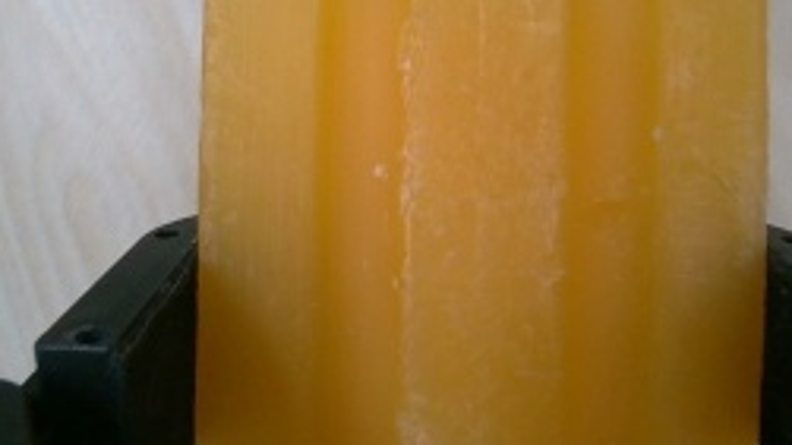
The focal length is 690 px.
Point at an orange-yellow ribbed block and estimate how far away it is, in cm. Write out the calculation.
Location: (487, 127)
Opposite edges: (199, 240), (761, 248)
Apparent size = √((761 − 199)² + (248 − 240)²) = 562 px
Real size ≈ 6.4 cm
Distance = focal length × real size ÷ apparent size = 690 × 6.4 ÷ 562 = 7.9 cm
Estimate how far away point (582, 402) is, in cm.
7.8
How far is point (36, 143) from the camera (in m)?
0.158
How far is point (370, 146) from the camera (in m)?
0.077
